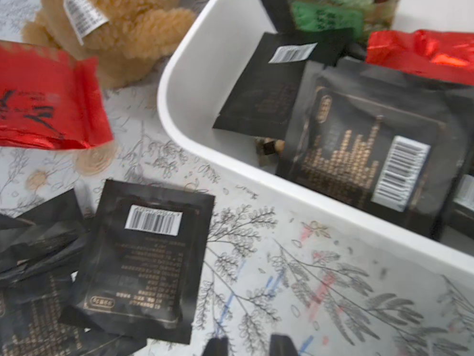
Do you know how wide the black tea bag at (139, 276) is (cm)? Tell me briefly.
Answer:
Measured across, the black tea bag at (139, 276) comes to 7.7cm.
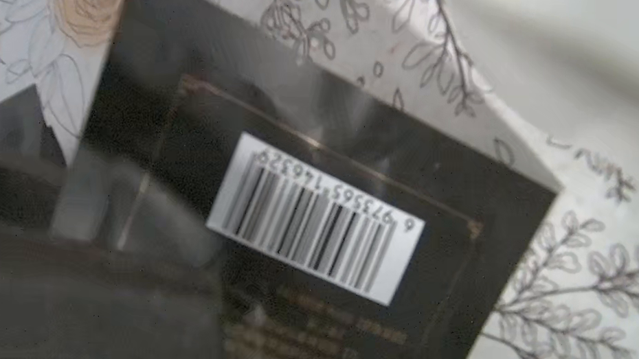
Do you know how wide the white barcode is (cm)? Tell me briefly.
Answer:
Measured across, the white barcode comes to 1.6cm.
